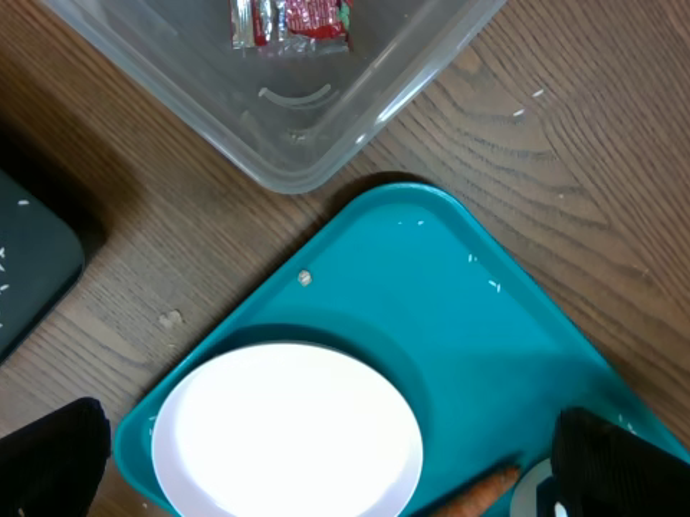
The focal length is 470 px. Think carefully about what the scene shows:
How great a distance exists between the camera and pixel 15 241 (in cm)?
28.2

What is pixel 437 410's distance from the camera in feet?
1.101

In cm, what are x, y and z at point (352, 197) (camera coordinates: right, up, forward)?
(0.5, 3.7, 28.5)

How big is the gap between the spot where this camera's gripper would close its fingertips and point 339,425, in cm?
25.0

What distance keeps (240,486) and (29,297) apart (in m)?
0.199

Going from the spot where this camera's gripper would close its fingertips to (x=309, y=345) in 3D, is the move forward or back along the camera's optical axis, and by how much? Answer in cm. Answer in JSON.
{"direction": "forward", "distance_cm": 20.7}

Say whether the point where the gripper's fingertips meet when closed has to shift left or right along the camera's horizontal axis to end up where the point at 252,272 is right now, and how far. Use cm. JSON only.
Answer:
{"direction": "left", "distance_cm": 5.6}

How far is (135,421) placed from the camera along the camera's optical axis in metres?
0.318

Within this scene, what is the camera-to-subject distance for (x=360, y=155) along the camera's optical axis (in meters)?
0.278

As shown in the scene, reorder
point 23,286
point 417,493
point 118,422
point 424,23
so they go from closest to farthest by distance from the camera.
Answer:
point 424,23
point 23,286
point 118,422
point 417,493

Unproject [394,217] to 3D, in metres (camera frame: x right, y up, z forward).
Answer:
(0.030, 0.025, 0.287)

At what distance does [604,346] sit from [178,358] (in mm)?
295

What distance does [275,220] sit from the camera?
288 millimetres

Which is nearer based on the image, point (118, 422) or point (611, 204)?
point (611, 204)

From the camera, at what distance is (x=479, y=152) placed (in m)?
0.281

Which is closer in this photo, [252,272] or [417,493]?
[252,272]

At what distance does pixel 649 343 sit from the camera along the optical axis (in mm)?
329

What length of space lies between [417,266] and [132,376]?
0.688 ft

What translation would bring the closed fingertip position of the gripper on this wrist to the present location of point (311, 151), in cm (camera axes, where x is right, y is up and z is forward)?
(-1.6, 9.6, 17.8)

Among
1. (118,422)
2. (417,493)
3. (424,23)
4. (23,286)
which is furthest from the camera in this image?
(417,493)

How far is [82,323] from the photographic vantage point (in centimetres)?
30.6

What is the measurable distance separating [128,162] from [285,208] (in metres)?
0.097

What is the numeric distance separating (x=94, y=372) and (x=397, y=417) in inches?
8.38

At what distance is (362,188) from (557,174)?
0.119 metres

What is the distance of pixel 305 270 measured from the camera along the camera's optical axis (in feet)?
0.970

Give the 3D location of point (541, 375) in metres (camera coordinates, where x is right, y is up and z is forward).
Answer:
(0.138, -0.082, 0.330)

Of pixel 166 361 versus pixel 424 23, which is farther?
pixel 166 361
